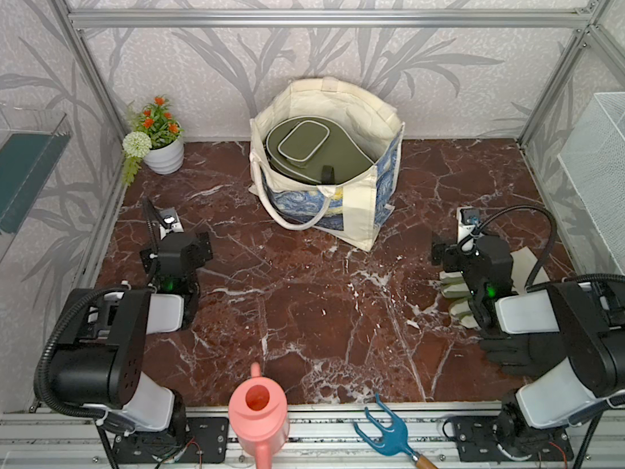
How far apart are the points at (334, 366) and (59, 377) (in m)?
0.529
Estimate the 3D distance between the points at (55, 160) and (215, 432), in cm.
56.6
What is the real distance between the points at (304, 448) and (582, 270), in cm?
77.5
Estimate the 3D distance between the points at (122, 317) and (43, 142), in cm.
40.4
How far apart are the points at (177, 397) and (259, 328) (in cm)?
24.2
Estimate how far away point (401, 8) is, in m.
0.972
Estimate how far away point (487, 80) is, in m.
1.129
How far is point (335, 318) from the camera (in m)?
0.902
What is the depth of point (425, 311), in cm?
90.8
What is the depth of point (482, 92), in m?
1.159
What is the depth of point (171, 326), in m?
0.654
